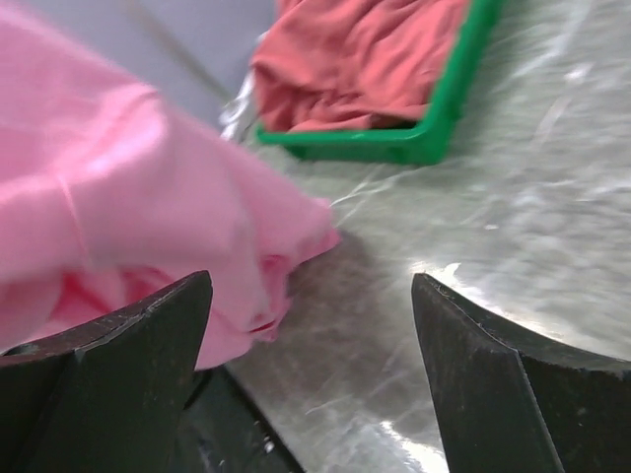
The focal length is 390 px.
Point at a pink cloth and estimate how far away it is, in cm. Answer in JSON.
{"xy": [349, 64], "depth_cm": 44.2}
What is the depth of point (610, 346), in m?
0.24
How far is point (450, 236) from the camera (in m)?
0.34
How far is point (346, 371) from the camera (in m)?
0.34
